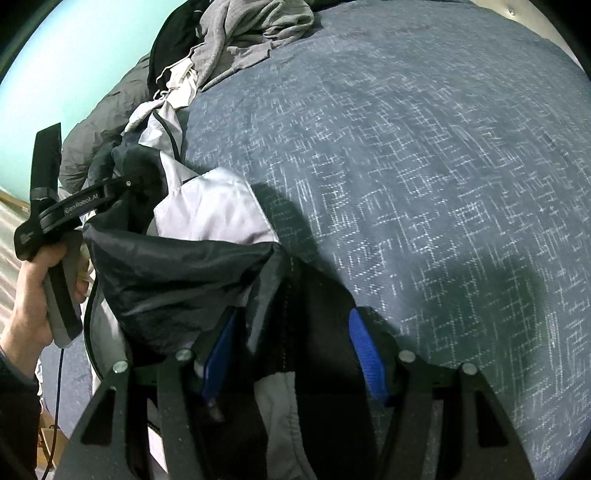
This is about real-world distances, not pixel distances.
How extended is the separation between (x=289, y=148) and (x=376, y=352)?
16.9 cm

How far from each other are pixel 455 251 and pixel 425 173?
0.05 meters

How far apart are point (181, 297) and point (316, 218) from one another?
98mm

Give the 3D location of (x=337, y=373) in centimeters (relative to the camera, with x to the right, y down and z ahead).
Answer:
(2.2, 6.0, 10.1)

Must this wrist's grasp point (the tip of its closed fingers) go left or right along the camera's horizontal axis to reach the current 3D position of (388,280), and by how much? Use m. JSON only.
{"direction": "right", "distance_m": 0.049}

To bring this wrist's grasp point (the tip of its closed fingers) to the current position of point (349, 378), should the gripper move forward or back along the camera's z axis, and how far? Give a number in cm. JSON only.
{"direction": "back", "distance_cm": 3.0}

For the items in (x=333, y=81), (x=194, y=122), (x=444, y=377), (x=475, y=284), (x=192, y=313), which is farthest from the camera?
(x=194, y=122)

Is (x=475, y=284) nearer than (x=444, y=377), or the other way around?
(x=444, y=377)

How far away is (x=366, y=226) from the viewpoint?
0.421 feet

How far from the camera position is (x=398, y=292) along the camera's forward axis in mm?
108

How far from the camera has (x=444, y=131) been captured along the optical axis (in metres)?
0.12

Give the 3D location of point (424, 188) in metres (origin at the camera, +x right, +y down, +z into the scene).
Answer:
(0.080, -0.039, 0.118)

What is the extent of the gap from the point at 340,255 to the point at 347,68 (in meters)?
0.24

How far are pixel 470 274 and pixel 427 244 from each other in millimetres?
30

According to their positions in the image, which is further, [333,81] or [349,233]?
[333,81]

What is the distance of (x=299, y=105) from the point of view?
8.03 inches

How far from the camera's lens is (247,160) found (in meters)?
0.20

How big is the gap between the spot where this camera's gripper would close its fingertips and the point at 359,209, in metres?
0.07

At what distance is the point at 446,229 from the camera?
0.344 ft

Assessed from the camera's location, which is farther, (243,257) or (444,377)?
(243,257)

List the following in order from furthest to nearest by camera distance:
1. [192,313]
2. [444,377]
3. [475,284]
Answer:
1. [192,313]
2. [475,284]
3. [444,377]

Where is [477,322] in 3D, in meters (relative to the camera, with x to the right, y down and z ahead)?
(0.092, 0.035, 0.083)

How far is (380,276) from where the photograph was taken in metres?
0.12

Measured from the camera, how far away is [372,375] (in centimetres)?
7.5

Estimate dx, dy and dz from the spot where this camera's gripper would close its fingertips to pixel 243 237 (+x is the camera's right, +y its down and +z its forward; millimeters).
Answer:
(-32, -46, 9)

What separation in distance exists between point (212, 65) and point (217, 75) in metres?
0.03

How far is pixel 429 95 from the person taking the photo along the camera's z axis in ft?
0.45
